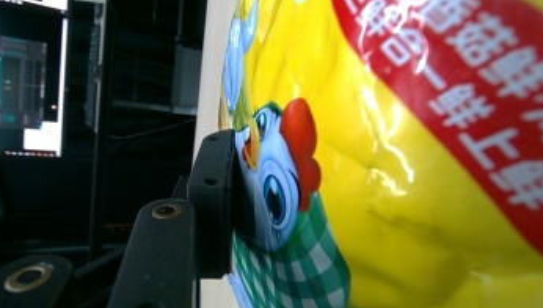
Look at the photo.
- Can you tell how far pixel (165,267) is from the camera? Tell me briefly.
- Pixel (165,267) appears at a camera distance of 2.5in.
- which one closer to camera, pixel (276,261) or pixel (29,8)? Answer in a sentence.
- Of the two, pixel (276,261) and pixel (29,8), the one nearest the camera is pixel (276,261).
- Who is nearer to the camera, pixel (255,269) or pixel (36,156)? Answer in a sentence.
- When pixel (255,269) and pixel (36,156) are compared by distance to the camera, the closer is pixel (255,269).
- Tell me which of pixel (2,175) and pixel (308,132) is more distant from the lens. Answer in a sentence.
- Given pixel (2,175) and pixel (308,132), the farther one from the lens is pixel (2,175).
